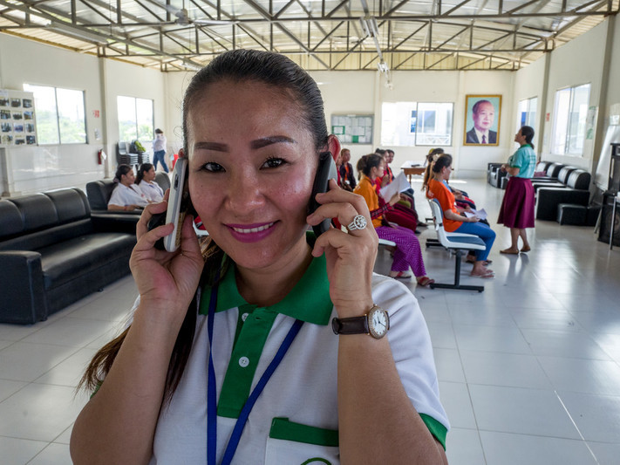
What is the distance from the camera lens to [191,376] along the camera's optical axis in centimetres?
98

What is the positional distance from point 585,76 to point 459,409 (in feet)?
32.2

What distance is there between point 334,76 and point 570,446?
16281 millimetres

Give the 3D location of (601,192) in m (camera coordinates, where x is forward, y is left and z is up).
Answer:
(8.61, -5.20, 0.72)

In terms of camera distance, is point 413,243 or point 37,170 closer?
point 413,243

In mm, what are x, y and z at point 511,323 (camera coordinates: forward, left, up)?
(4006, -1671, -752)

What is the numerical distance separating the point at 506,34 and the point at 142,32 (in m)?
10.0

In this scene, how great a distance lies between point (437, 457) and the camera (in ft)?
2.72

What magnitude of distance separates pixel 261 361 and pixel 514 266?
5441mm

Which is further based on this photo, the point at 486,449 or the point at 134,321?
the point at 486,449

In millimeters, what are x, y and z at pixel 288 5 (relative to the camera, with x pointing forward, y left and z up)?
(9183, 412, 4293)

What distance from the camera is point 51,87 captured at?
12406mm

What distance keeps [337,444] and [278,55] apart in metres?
0.76

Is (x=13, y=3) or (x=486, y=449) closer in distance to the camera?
(x=486, y=449)

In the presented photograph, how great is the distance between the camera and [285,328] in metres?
0.99

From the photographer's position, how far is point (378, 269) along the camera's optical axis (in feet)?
18.4

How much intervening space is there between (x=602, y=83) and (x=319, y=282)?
1015cm

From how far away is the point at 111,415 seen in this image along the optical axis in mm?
946

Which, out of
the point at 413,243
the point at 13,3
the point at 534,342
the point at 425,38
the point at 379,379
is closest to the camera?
the point at 379,379

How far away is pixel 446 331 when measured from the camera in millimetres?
3821

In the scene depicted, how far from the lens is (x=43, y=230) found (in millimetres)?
4740

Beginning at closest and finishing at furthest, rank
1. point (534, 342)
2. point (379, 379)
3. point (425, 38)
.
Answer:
1. point (379, 379)
2. point (534, 342)
3. point (425, 38)

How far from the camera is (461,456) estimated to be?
7.48ft
